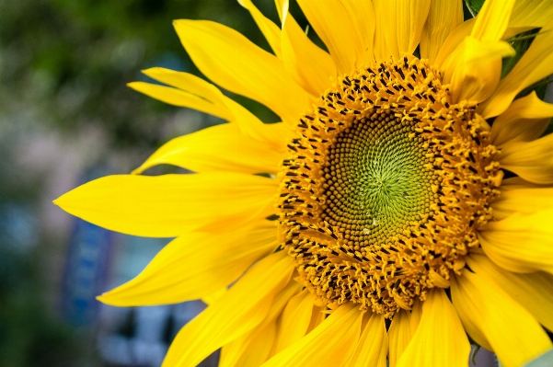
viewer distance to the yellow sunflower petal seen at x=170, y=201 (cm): 35.8
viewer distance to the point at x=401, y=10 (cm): 32.3
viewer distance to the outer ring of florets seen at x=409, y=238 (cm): 33.1
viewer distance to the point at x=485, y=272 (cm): 30.9
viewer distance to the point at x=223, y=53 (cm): 36.0
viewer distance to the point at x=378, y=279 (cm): 33.3
